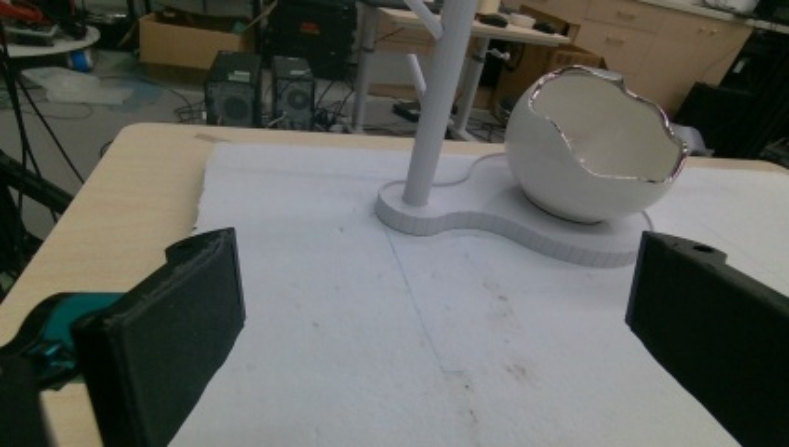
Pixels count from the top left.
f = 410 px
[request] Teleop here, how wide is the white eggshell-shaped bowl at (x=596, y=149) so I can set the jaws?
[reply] ~4.9 inches.
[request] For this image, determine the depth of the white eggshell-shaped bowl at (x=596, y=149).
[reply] ~15.0 inches.
